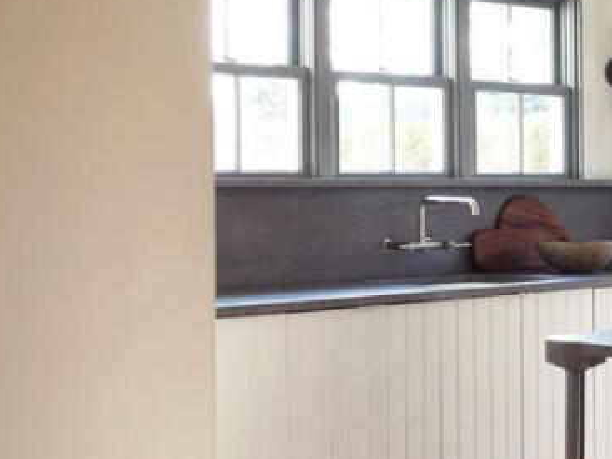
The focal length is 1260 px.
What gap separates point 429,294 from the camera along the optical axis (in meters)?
4.07

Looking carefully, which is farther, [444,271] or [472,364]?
[444,271]

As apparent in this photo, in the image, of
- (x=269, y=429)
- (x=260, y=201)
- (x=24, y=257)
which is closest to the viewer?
(x=24, y=257)

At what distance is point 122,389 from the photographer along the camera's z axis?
2479 mm

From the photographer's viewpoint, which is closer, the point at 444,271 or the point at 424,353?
the point at 424,353

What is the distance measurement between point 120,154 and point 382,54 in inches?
105

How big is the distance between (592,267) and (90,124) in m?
3.02

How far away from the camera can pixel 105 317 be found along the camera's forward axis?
96.8 inches

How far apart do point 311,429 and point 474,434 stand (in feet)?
2.30

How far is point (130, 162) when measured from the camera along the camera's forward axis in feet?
8.16

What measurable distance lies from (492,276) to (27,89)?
2.94 meters

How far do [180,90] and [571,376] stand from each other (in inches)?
48.3

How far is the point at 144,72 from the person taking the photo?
2.51m

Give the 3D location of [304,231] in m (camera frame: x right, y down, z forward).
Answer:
(0.00, 0.01, 4.67)

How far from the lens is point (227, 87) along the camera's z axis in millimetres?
4526

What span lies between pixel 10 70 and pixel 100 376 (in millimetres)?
601

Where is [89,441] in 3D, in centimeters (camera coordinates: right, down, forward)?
(-42, 41, 244)

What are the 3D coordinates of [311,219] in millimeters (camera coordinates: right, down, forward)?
(20, -36, 4690)

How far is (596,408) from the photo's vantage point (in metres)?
4.61

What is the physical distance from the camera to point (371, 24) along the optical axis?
4.95 m

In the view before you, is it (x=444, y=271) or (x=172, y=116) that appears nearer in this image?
(x=172, y=116)

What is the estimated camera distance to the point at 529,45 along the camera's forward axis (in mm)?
5519

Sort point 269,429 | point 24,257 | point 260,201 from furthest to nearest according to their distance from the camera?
point 260,201, point 269,429, point 24,257
